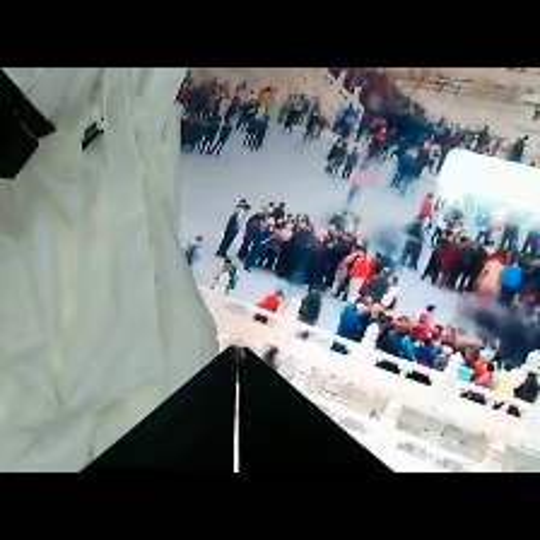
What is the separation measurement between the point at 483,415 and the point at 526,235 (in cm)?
13.0

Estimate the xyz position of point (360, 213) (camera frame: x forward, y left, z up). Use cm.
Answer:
(43.1, -9.8, 6.7)

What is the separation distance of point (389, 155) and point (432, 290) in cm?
11.3

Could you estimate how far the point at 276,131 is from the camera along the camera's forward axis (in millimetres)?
468

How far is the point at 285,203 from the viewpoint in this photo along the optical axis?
45.2 cm

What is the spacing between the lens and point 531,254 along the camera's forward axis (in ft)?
1.266

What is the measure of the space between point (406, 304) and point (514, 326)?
0.238 feet

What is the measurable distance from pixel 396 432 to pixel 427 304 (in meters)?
0.095

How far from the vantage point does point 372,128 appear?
0.441 metres

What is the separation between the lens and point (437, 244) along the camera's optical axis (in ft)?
1.337

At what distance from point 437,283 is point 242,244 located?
6.10 inches

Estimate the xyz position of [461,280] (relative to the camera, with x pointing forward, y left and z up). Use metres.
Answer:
(0.397, -0.163, 0.013)

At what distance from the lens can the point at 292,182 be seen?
0.454 m

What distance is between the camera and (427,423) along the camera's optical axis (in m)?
0.385

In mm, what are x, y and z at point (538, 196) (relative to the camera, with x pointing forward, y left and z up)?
(391, -214, 73)

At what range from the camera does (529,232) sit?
1.275 feet

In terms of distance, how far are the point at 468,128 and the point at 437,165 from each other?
0.113 feet

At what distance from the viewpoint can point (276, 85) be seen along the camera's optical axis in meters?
0.476
